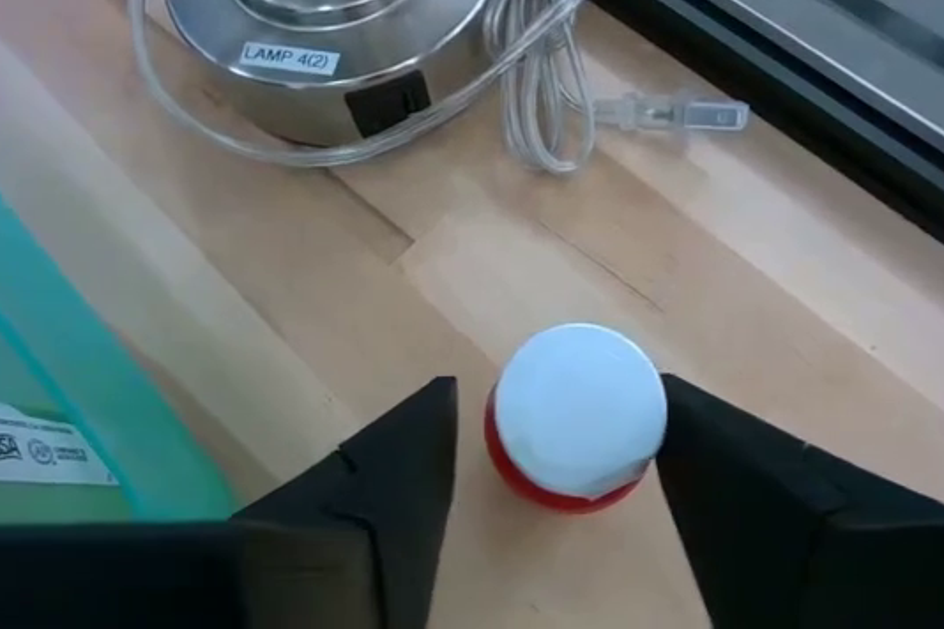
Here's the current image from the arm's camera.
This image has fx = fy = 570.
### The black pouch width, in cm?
No black pouch in view

### Is the breadth of the small red paint bottle smaller than 4 centimetres? Write 1 for yes and 0 for no.
1

